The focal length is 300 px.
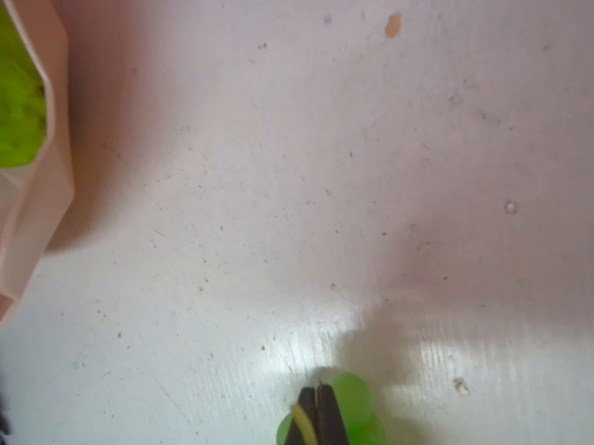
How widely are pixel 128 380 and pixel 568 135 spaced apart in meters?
0.251

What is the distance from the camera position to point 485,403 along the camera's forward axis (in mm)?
113

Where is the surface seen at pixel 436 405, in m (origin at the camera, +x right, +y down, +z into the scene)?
(0.059, 0.073, 0.122)

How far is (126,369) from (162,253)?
83 mm

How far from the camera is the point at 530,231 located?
0.331 ft

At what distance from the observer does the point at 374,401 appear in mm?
133

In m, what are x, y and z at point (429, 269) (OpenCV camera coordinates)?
(0.053, 0.018, 0.116)

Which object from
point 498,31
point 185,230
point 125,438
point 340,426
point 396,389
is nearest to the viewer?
point 340,426

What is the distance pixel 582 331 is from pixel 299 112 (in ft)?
0.432

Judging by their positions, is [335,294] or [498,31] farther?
[335,294]

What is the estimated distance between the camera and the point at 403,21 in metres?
0.110

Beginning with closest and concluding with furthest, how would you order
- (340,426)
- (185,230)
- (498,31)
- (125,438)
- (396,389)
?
(340,426) → (498,31) → (396,389) → (185,230) → (125,438)

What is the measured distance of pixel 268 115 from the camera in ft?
0.440

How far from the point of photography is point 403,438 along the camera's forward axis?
129 mm

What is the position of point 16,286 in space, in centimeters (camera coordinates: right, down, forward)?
(-10.8, 2.3, 12.3)

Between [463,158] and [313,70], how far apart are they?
0.223 ft

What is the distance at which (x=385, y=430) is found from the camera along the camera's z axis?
0.132 m

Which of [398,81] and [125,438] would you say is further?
[125,438]

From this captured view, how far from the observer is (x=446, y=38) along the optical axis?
105 mm

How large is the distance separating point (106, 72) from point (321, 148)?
0.122m

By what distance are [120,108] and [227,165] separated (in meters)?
0.068

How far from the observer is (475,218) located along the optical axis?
0.108 meters

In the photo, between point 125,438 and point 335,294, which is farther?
point 125,438
